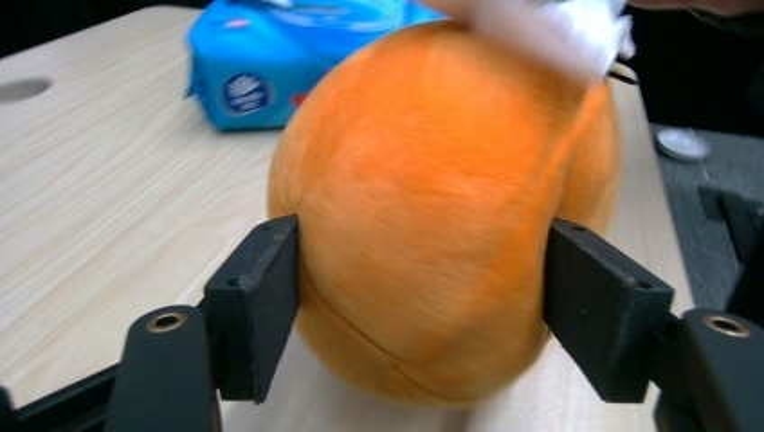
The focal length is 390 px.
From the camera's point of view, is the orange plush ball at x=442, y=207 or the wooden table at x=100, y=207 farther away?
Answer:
The farther one is the wooden table.
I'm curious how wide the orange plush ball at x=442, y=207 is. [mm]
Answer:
About 71mm across.
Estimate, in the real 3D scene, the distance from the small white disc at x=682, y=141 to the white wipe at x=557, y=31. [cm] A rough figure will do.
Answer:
Roughly 156cm in a straight line.
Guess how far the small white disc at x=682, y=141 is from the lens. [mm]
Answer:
That's 1301mm.
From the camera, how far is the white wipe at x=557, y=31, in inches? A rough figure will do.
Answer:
Somewhere near 4in.
